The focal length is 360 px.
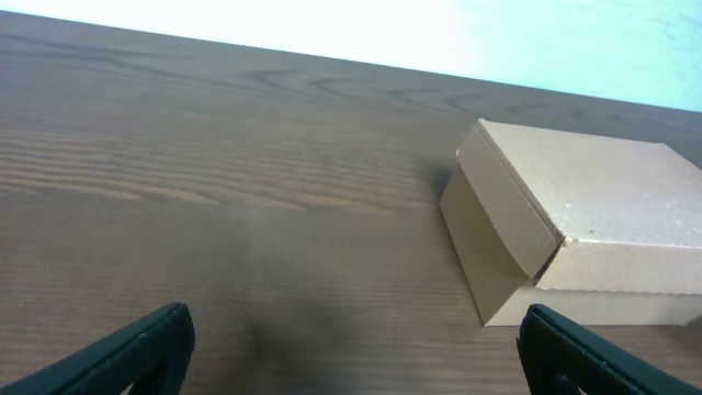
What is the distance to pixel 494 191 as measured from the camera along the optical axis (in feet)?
0.839

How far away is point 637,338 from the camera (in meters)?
0.287

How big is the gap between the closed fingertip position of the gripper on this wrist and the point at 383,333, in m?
0.168

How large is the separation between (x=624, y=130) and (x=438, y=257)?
1.669 ft

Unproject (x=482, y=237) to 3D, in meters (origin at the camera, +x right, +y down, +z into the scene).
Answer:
(0.101, 0.031, 0.280)

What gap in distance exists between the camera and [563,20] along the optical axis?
0.580 metres

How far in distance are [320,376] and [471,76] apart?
57.1cm

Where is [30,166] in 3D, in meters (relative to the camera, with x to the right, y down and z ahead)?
(-0.275, -0.027, 0.299)

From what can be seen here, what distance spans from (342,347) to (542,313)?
0.577 ft

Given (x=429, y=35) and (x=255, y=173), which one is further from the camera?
(x=429, y=35)

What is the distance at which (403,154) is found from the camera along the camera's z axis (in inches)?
16.40

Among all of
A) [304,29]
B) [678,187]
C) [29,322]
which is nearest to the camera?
[29,322]

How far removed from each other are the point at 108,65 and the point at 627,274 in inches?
22.21

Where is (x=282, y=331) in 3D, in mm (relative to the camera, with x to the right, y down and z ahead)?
(-48, 89, 238)

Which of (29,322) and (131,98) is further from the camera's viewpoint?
(131,98)

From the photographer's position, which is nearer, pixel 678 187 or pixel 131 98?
pixel 678 187

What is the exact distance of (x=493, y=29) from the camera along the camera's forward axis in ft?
1.902

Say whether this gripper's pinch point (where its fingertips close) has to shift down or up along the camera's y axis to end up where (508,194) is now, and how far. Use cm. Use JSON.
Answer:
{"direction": "up", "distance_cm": 3.6}

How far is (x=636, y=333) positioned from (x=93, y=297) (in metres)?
0.410

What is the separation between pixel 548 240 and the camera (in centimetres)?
20.3

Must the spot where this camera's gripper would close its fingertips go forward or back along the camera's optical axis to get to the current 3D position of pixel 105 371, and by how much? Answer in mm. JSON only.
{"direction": "back", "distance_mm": 30}

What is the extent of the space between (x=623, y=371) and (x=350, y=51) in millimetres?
586

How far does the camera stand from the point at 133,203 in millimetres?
291

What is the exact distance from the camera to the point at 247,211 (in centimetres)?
30.8

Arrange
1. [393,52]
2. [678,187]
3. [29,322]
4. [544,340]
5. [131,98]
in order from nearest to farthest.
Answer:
[544,340] → [29,322] → [678,187] → [131,98] → [393,52]

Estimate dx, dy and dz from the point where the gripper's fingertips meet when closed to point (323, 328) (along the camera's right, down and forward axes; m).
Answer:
(-0.020, 0.056, 0.150)

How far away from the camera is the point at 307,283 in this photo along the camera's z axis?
268mm
